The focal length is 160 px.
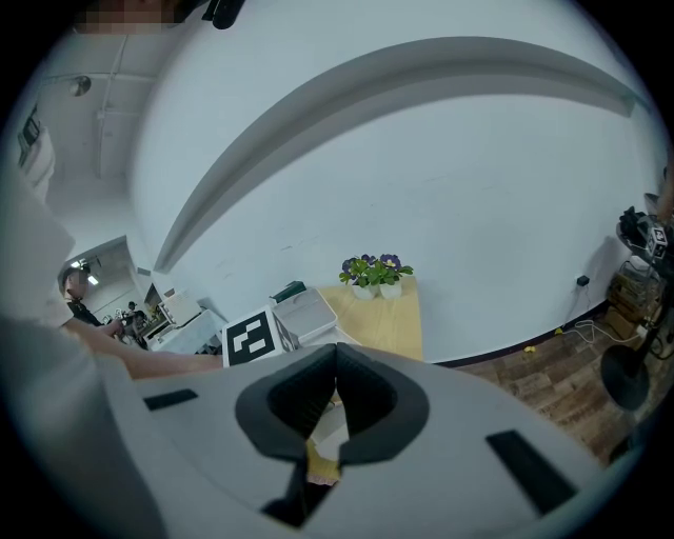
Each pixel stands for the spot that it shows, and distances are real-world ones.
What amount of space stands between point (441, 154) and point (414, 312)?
0.53 metres

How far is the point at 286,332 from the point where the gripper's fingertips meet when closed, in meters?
0.10

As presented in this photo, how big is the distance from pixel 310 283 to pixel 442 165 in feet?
2.48

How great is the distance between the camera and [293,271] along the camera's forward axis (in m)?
0.80

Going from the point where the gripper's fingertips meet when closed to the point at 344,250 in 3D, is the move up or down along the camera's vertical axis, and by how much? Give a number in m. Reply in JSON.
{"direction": "up", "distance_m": 0.126}

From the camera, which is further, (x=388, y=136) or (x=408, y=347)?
(x=388, y=136)

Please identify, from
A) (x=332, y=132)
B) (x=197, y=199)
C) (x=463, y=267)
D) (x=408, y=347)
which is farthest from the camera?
(x=197, y=199)

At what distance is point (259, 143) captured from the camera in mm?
545

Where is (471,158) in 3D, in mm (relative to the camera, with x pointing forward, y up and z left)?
(385, 375, -458)

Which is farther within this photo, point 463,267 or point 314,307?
point 463,267

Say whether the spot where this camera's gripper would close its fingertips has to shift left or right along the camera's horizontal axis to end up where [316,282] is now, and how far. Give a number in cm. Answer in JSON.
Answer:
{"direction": "left", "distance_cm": 10.0}

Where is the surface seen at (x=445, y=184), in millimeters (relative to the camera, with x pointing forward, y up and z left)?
(454, 287, -375)

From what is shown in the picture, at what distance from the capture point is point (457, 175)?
42.7 cm

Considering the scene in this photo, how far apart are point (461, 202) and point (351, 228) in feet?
1.40

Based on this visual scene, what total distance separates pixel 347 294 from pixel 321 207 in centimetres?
36.5

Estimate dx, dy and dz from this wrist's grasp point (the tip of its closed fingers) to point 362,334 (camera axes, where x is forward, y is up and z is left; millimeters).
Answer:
(296, -126, -73)

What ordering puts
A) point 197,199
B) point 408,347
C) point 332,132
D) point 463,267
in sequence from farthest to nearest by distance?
point 197,199 > point 463,267 > point 332,132 > point 408,347

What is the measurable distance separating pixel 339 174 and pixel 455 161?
41.9 cm

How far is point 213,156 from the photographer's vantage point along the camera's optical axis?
19.46 inches

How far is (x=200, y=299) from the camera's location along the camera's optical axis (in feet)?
4.52

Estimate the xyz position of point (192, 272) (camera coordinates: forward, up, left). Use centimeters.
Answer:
(122.0, -4.7, 140.7)

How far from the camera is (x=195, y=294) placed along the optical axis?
138.7 centimetres

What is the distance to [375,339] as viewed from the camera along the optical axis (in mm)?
370

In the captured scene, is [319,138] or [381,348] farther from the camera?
[319,138]

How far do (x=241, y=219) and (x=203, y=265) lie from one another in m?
0.71

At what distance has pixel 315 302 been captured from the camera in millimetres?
481

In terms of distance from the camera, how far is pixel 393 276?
0.44 m
